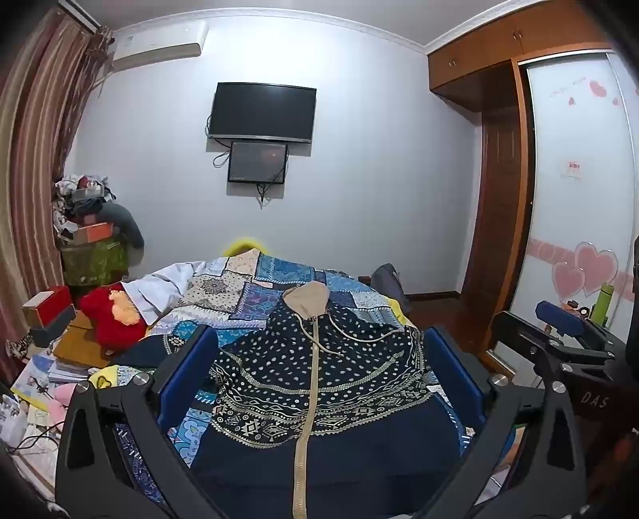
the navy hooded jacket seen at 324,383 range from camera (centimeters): 46.4
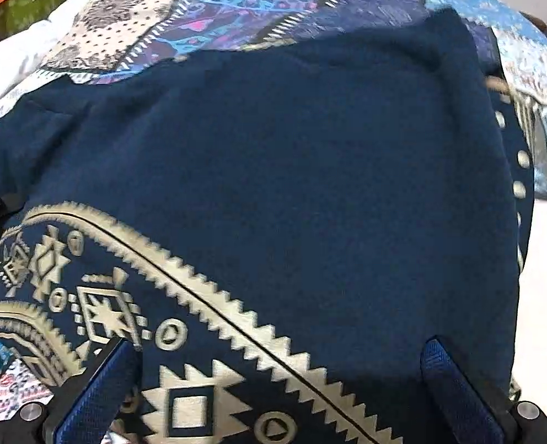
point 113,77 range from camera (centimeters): 30.6
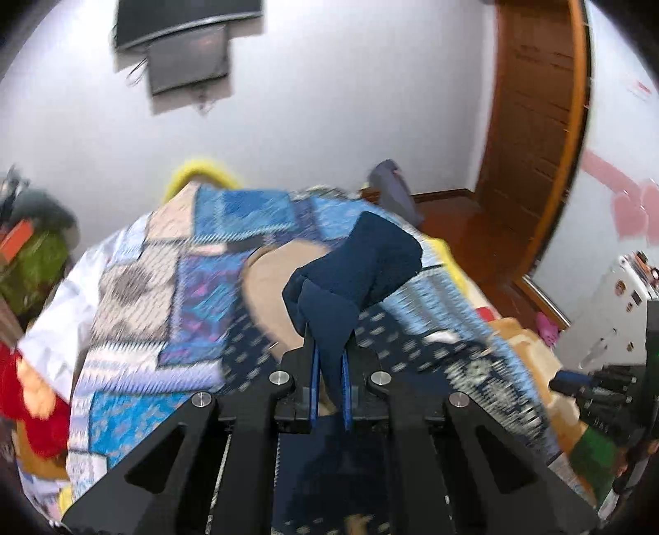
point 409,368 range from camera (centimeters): 29.9
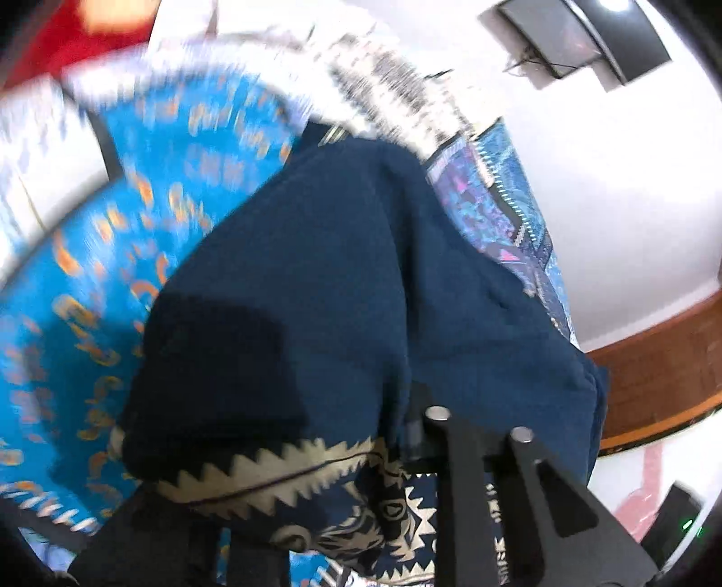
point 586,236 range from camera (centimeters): 118.1
